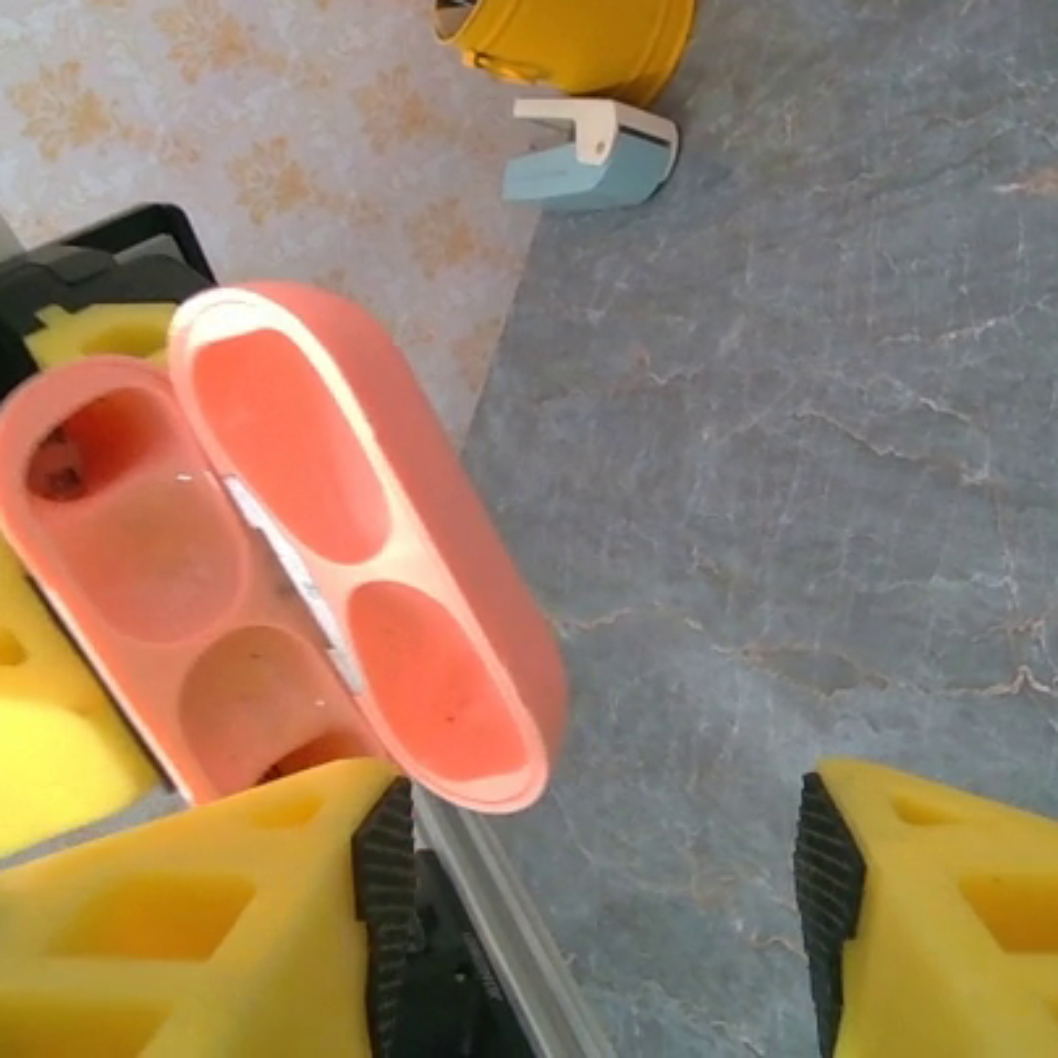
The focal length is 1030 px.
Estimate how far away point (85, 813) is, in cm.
11.0
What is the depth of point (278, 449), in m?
0.11
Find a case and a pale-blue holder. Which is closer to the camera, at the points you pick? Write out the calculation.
Case: at (250, 559), depth ≈ 11.2 cm
Pale-blue holder: at (593, 150), depth ≈ 54.2 cm
Compare the depths: 11.2 < 54.2
Answer: case
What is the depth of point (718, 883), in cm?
40.3
